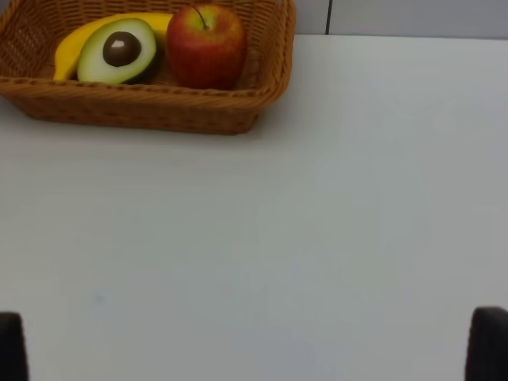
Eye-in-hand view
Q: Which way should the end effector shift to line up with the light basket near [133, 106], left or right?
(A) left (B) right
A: A
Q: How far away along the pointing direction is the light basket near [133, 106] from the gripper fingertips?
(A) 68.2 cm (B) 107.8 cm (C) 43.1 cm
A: C
